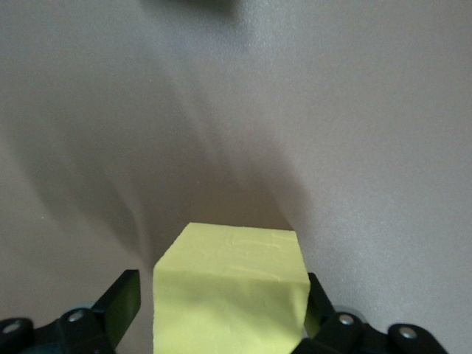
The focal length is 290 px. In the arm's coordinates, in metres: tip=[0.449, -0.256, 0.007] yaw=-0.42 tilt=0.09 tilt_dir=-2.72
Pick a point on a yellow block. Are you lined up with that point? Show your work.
Yellow block: at (231, 285)
Spot straight below the gripper: (220, 288)
Gap right in the picture ≈ 0.011 m
Gap up in the picture ≈ 0.027 m
Picture right, in the arm's axes = (cos(yaw), sin(yaw)) = (cos(-0.42), sin(-0.42)) = (0.913, -0.408)
Picture up, in the arm's axes = (-sin(yaw), cos(yaw)) = (0.408, 0.913)
Move = gap right × picture right + gap up × picture up = 0.011 × (0.913, -0.408) + 0.027 × (0.408, 0.913) = (0.021, 0.020) m
Goal = tip + move = (0.449, -0.256) + (0.021, 0.020) = (0.470, -0.236) m
Distance to move = √(0.021² + 0.020²) = 0.029 m
Lined up (within 0.02 m)? 0.029 ≥ 0.02, so no
